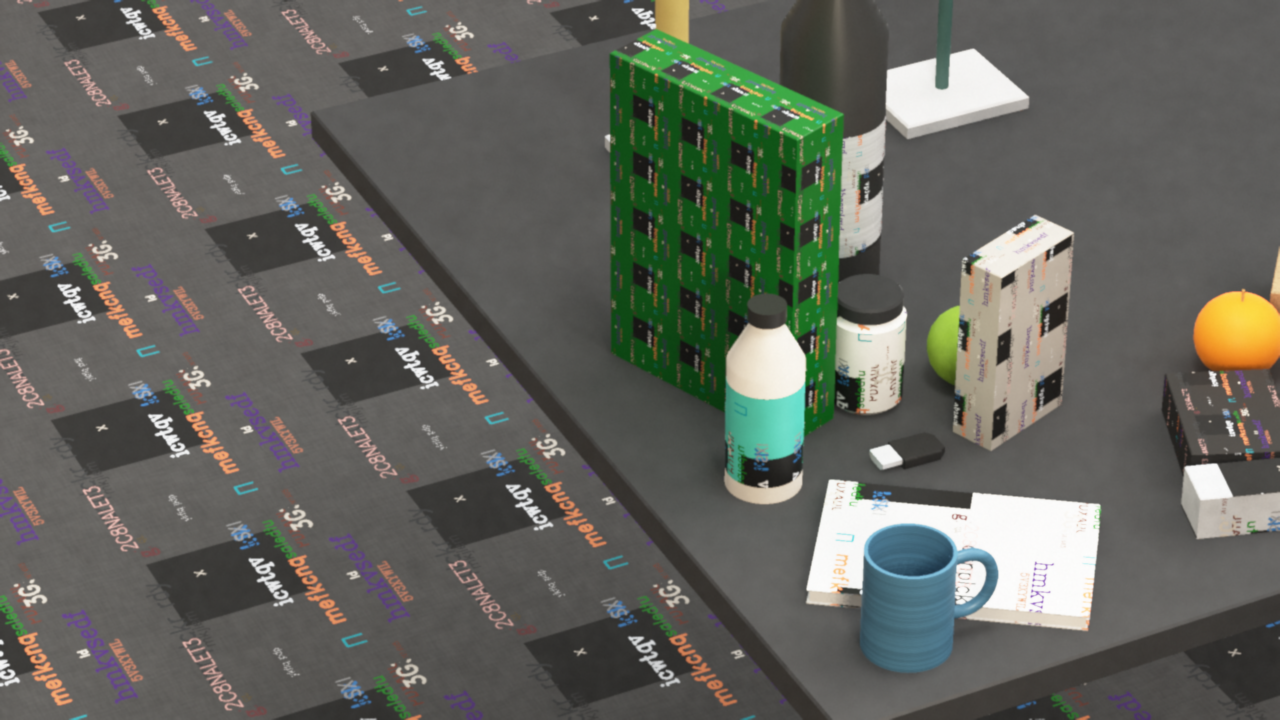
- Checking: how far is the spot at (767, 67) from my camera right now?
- Close to 3.63m.
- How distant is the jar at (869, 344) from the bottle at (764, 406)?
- About 0.15m.
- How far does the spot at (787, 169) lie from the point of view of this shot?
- 2.99m.
